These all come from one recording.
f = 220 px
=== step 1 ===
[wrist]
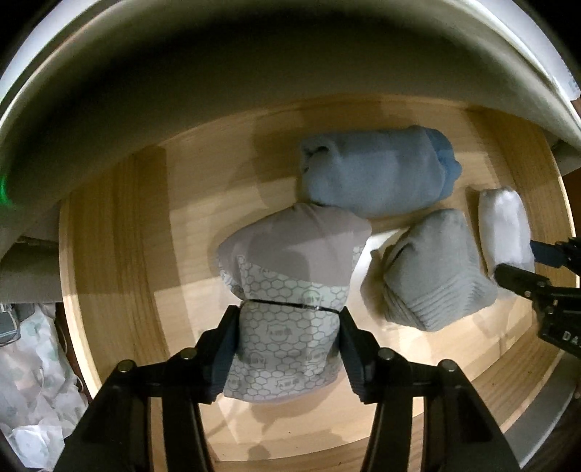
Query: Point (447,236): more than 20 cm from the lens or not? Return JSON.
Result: {"value": false}
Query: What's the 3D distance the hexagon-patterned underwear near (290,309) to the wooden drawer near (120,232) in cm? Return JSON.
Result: {"value_cm": 11.6}
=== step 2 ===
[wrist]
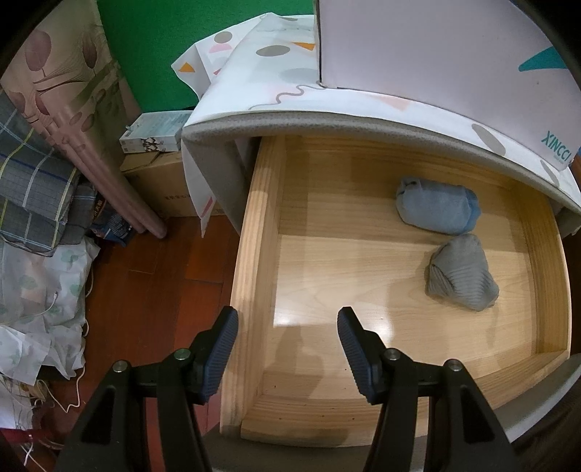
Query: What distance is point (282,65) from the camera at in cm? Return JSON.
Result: {"value_cm": 12.9}
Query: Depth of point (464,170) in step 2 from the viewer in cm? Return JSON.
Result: {"value_cm": 24.5}
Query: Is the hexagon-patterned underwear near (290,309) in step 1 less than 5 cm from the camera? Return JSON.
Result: {"value": false}
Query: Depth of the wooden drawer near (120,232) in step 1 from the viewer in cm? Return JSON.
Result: {"value_cm": 11.3}
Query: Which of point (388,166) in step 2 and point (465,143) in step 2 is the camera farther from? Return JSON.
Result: {"value": "point (388,166) in step 2"}
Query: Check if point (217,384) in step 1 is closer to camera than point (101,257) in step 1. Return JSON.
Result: {"value": true}
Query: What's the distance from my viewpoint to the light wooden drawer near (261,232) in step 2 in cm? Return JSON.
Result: {"value_cm": 15.7}
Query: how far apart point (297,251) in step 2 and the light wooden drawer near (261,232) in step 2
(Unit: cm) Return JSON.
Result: {"value_cm": 7.5}
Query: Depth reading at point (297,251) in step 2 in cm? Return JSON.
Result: {"value_cm": 22.4}
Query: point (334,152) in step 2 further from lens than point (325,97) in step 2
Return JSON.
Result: {"value": true}
